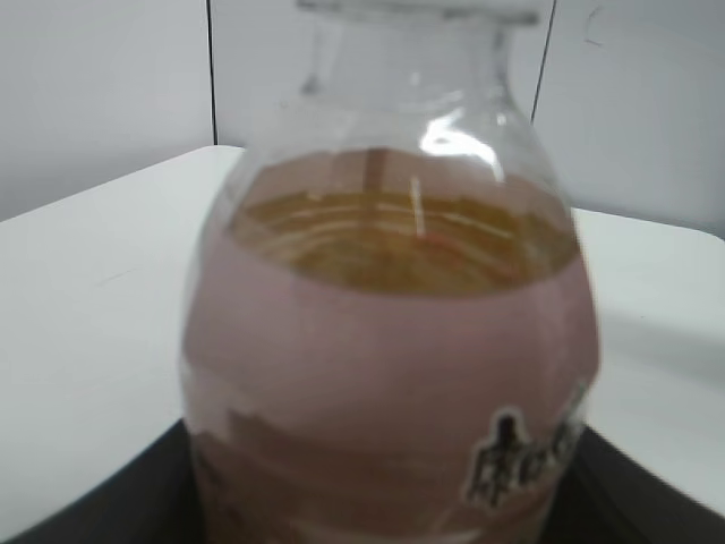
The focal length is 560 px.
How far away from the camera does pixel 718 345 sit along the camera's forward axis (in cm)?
36.4

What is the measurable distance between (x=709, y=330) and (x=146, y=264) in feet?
1.304

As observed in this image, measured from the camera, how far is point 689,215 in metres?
0.565

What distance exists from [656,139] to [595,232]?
11.3 centimetres

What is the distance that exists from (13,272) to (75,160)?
0.226 metres

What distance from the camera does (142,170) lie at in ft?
1.970

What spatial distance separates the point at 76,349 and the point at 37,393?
0.038 meters

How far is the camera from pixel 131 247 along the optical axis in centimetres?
43.5

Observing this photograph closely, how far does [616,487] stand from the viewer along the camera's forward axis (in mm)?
76

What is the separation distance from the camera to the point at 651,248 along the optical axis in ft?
1.664

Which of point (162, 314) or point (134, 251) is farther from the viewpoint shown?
point (134, 251)

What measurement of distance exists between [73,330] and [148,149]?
0.372 meters

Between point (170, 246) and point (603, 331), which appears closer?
point (603, 331)

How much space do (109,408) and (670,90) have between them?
0.535 m

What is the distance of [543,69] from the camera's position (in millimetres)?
560

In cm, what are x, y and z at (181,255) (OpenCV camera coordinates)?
(-13.9, 0.2, 42.9)

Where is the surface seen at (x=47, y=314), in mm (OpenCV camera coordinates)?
(-192, 37, 343)

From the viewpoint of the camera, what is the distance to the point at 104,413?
270mm

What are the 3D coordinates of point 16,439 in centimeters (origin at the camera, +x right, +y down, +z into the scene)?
(-15.4, 8.3, 25.0)

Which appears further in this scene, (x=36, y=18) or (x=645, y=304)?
(x=36, y=18)

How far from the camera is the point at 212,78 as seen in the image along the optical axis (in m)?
0.704

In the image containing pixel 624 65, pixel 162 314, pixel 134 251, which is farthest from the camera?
pixel 624 65

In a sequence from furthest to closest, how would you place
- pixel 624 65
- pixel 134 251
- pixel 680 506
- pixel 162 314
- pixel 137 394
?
pixel 624 65
pixel 134 251
pixel 162 314
pixel 137 394
pixel 680 506
